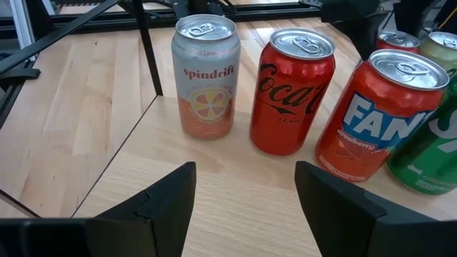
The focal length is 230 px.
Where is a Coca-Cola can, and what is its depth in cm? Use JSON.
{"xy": [293, 88], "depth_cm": 19.1}
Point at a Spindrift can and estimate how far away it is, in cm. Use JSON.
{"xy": [206, 74], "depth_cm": 20.6}
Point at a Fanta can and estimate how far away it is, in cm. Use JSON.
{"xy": [374, 114], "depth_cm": 17.7}
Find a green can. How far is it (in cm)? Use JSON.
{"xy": [429, 150], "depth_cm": 20.6}
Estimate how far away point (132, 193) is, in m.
0.224
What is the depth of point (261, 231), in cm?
20.5
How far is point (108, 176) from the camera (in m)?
0.234
